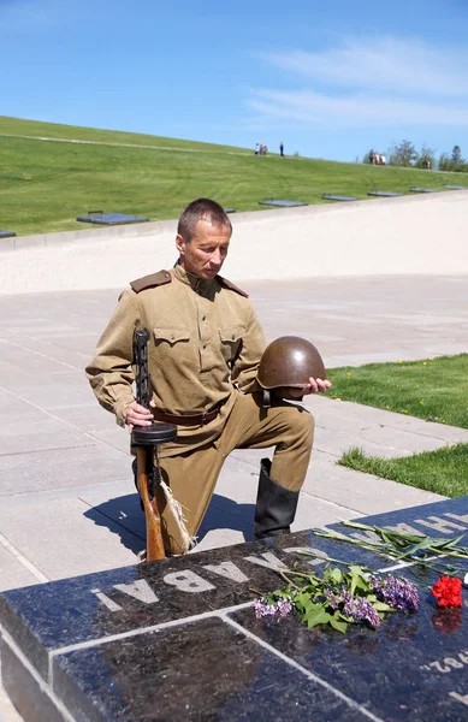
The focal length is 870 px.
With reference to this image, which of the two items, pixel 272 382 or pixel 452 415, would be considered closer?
pixel 272 382

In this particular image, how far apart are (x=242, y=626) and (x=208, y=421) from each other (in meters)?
1.36

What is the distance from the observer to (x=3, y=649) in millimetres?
3033

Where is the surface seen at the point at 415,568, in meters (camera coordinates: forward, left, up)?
(3.38, -0.70, -0.80)

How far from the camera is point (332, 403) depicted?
8.05 meters

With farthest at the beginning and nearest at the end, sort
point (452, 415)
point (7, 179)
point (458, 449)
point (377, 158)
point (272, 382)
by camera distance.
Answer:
point (377, 158)
point (7, 179)
point (452, 415)
point (458, 449)
point (272, 382)

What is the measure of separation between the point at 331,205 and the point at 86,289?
33.7ft

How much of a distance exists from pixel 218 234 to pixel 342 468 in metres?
2.57

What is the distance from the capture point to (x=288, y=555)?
136 inches

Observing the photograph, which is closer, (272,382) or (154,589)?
(154,589)

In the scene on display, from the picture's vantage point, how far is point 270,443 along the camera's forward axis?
4191 millimetres

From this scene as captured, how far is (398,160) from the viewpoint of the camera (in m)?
54.0

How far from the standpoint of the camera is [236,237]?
77.0ft

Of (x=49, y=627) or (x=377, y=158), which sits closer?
(x=49, y=627)

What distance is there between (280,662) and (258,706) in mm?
242

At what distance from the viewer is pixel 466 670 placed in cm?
259

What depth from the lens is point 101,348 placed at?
12.7ft

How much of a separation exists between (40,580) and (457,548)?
1.81 m

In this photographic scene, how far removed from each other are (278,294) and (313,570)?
49.5 ft

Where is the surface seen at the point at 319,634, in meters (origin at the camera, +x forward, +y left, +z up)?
(2.81, -0.28, -0.88)

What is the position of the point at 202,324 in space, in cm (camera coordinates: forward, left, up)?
(399, 14, 17)

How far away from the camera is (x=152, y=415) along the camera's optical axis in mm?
3535

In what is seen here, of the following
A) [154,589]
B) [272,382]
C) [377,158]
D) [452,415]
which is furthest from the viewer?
[377,158]
